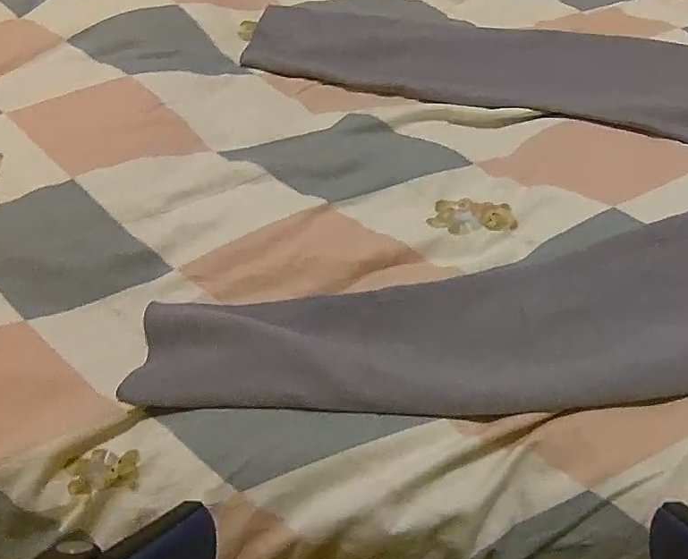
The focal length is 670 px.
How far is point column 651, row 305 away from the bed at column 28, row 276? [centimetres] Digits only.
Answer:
51.0
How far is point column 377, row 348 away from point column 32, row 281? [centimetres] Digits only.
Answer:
30.4
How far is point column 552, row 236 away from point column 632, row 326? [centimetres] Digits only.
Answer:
10.6
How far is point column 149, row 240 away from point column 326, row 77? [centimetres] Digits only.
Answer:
26.7
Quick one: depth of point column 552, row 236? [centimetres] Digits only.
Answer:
52.3
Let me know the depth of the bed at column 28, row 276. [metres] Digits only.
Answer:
0.535
